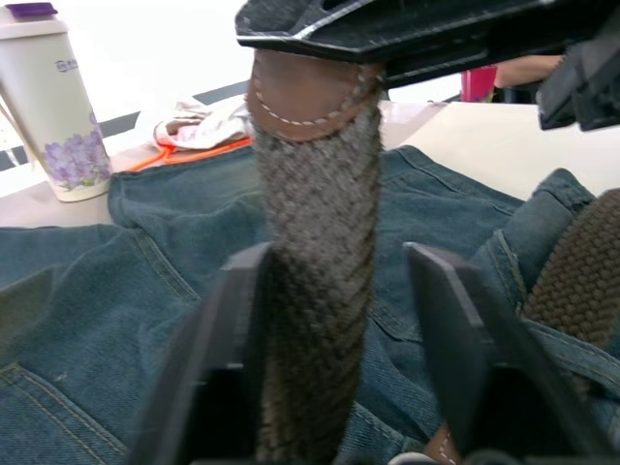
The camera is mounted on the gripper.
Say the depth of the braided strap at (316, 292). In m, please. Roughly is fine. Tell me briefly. The depth is 0.09 meters.
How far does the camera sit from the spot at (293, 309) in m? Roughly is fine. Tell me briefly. That's 0.09 meters.
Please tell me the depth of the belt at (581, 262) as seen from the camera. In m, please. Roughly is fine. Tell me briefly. Estimated at 0.18 meters.
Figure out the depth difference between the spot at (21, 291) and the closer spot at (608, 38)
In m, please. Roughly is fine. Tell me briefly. The spot at (21, 291) sits 0.17 meters further back.
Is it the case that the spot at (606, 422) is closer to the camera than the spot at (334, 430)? no
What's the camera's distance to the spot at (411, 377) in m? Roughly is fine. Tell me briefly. It's about 0.16 meters away.
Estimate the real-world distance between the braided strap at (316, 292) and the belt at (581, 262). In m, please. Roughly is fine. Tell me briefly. My estimate is 0.16 meters.
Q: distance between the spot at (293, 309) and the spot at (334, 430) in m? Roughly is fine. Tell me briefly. It's about 0.03 meters.
